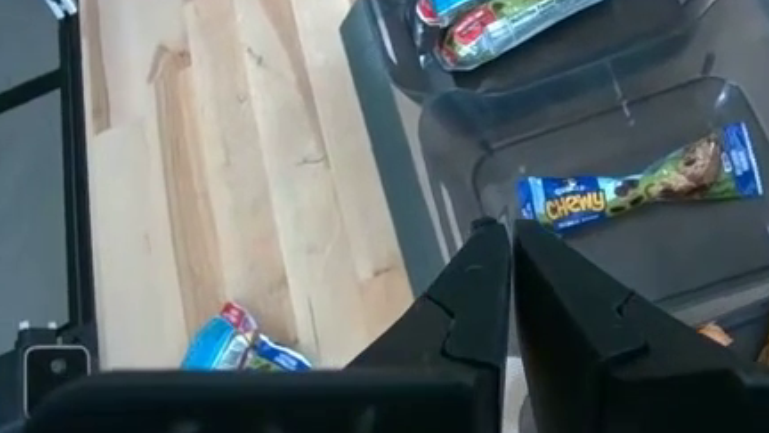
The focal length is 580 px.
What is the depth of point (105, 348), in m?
0.382
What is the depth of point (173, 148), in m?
0.427
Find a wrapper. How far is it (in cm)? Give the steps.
Position in the image: (707, 171)
Endpoints: (521, 205), (755, 158)
Span in the image = √((755 - 521)² + (205 - 158)²) = 239 px
Real span ≈ 13.2 cm
Depth = focal length × real span / span in the image = 580 × 13.2 / 239 = 32.0 cm
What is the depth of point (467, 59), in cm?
37.2
